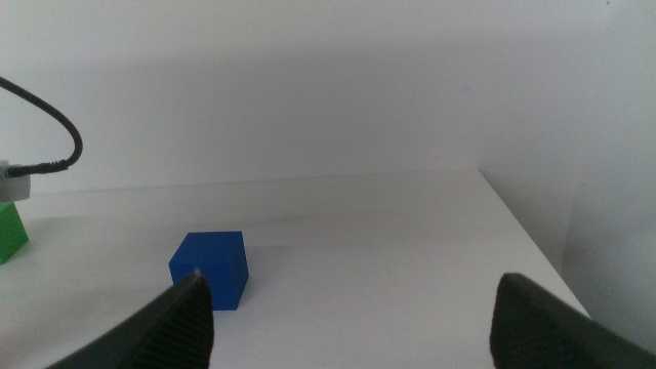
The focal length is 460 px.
Input: Is the blue cube left or right of the gripper, and by how much? (in millimetres) A rough figure will do.
Output: left: 109 millimeters
Input: Tell me how much farther the gripper must advance to line up with the blue cube. (in millimetres) A rough figure will do.
Output: 254 millimeters
